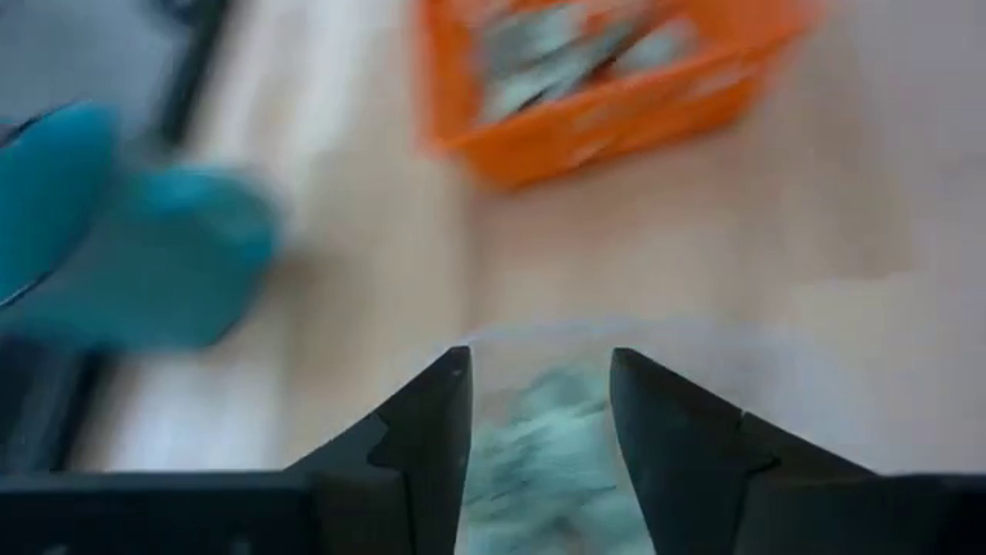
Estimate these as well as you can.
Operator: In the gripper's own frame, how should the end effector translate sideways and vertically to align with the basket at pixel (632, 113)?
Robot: right: 4.6 cm / up: 5.1 cm
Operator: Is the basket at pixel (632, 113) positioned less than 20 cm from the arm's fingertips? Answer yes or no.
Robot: yes
